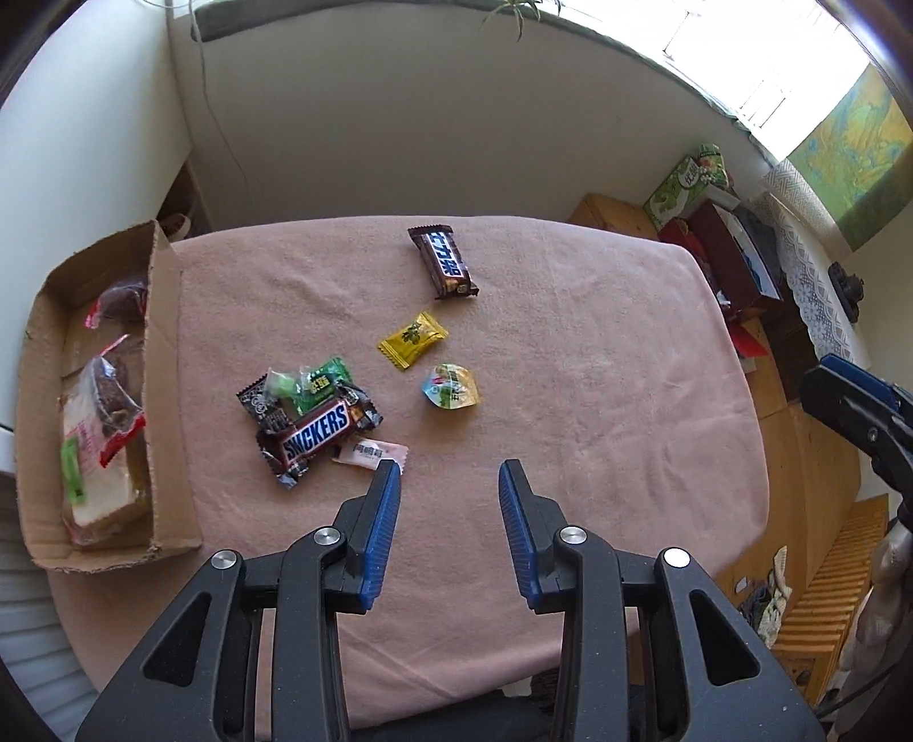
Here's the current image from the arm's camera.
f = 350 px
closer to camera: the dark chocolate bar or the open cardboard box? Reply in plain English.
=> The open cardboard box is nearer the lens.
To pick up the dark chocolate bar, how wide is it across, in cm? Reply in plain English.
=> It's about 3.1 cm across.
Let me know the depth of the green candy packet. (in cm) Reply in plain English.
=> 23.8 cm.
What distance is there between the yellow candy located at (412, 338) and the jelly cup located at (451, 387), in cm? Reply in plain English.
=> That's roughly 4.9 cm.
